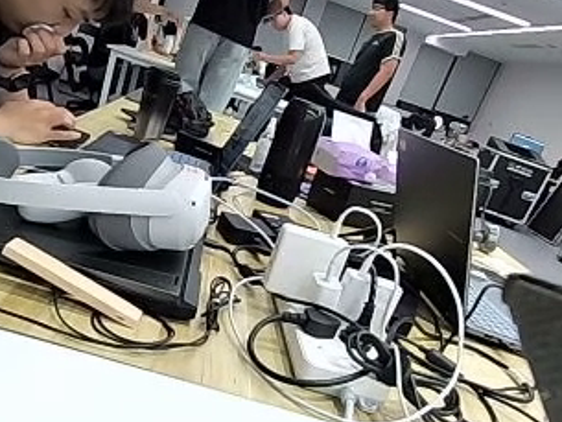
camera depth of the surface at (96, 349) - 438 mm
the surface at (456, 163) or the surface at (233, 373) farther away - The surface at (456, 163)
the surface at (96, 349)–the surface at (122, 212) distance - 139 mm
